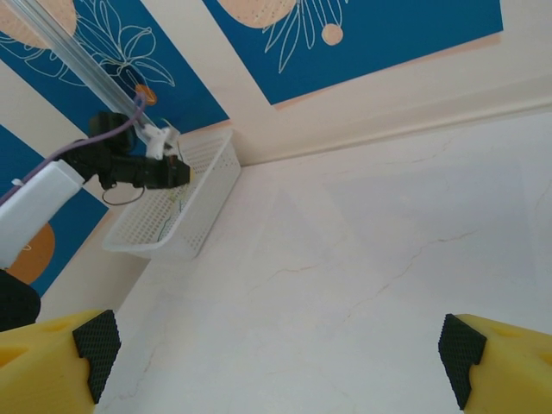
- What's the length of the vector from pixel [70, 348] to pixel [22, 373]? (in cm)
- 1.3 centimetres
- Which one's further back, pixel [26, 343] or pixel [270, 120]?
- Pixel [270, 120]
- What's the depth to pixel [70, 348]? (in cm)
- 7.5 centimetres
